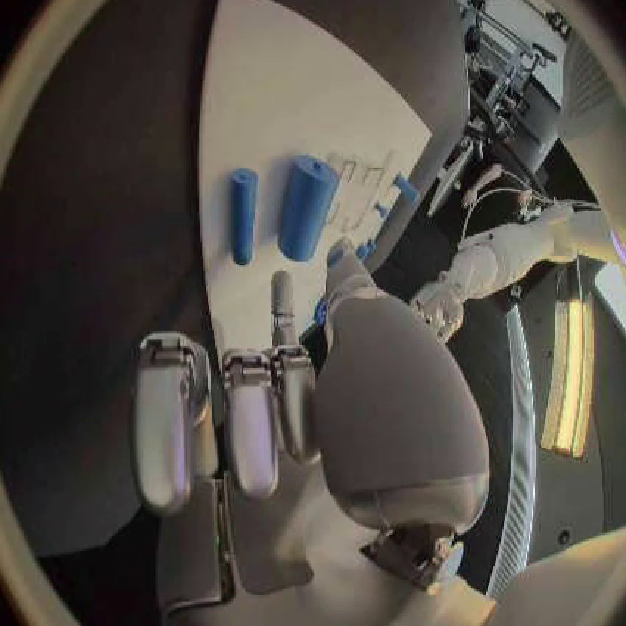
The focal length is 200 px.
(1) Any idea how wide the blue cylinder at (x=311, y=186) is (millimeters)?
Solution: 30 mm
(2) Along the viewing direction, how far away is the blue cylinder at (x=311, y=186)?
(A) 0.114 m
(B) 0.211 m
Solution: A
